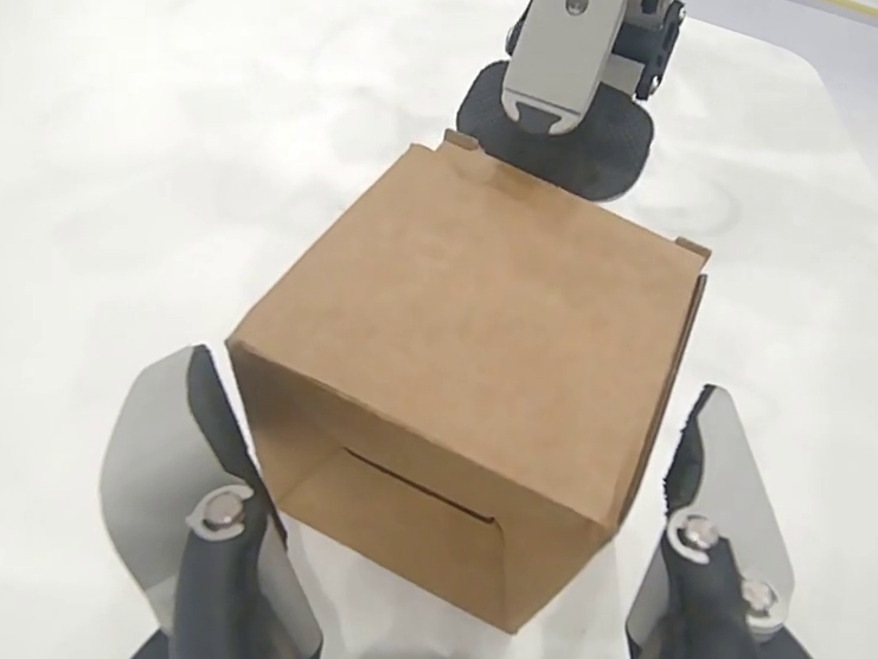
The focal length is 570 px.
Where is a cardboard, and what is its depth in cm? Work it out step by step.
Location: (456, 378)
Endpoints: (282, 279), (646, 460)
Apparent span = √((646 - 282)² + (460 - 279)²) = 407 px
Physical span ≈ 7.7 cm
Distance from the camera = focal length · physical span / apparent span = 570 · 7.7 / 407 = 10.8 cm
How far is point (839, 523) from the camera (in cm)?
20.0
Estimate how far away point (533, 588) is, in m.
0.126
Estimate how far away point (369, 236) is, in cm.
12.4
